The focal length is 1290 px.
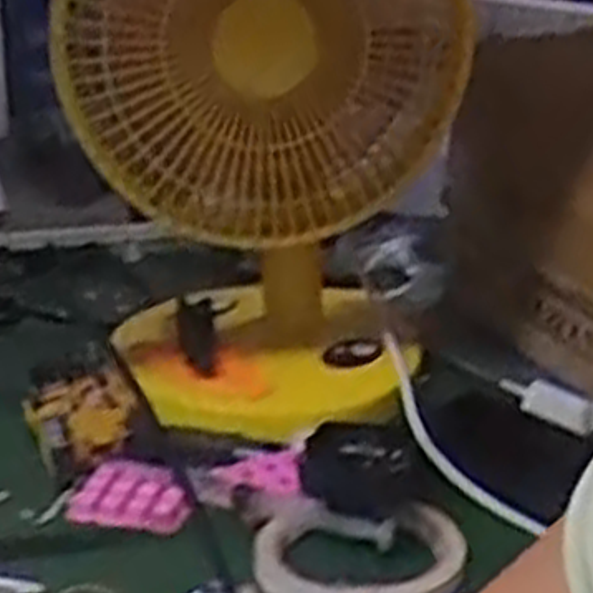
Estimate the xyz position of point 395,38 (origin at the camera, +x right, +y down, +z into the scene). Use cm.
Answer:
(5.2, -13.6, 68.1)

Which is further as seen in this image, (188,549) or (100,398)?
(100,398)

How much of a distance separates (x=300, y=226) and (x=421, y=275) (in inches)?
8.17

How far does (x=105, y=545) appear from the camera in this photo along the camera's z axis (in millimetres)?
632

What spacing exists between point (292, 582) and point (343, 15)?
0.285 metres

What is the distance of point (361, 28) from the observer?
671 mm

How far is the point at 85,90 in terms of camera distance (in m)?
0.644

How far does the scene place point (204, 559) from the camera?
0.607 metres

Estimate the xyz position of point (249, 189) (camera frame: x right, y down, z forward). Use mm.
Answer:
(-25, -57, 688)

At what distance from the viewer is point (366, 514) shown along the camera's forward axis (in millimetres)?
642

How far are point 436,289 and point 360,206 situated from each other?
196mm

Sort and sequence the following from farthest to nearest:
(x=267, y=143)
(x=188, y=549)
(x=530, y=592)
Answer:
(x=267, y=143)
(x=188, y=549)
(x=530, y=592)

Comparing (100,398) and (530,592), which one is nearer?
(530,592)

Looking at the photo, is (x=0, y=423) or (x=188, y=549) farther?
(x=0, y=423)

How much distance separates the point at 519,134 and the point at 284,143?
261 millimetres

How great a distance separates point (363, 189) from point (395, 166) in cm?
2.2

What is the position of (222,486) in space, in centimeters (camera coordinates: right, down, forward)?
(-3.8, 9.7, 66.0)

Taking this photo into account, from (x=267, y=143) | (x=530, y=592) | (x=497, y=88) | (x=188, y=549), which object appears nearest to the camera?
(x=530, y=592)

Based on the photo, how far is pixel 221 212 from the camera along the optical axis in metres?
0.693

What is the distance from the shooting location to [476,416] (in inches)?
30.39

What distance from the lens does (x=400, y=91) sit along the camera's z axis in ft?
2.281

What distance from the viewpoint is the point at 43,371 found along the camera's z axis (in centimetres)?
78.6

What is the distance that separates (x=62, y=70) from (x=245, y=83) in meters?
0.110
